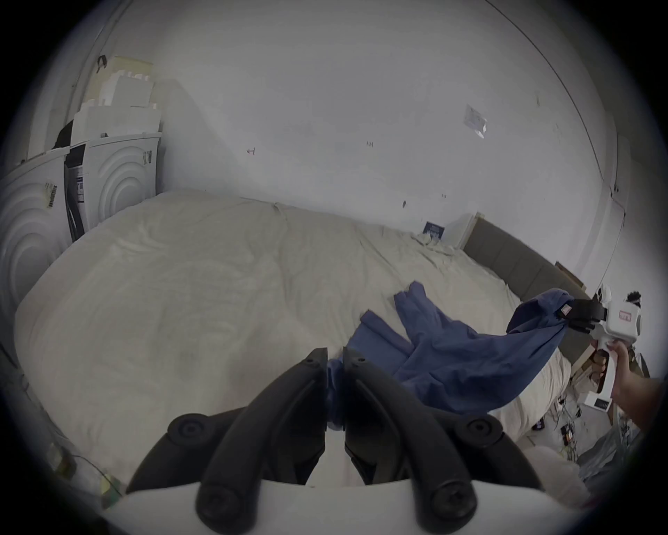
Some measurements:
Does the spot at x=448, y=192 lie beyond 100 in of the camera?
nope
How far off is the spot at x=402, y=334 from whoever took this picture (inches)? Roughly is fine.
16 in
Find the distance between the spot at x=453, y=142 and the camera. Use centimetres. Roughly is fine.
98 cm
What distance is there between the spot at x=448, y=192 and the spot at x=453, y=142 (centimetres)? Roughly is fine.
35 cm
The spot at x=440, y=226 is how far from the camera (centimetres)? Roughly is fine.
129 cm
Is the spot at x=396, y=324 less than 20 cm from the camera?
nope
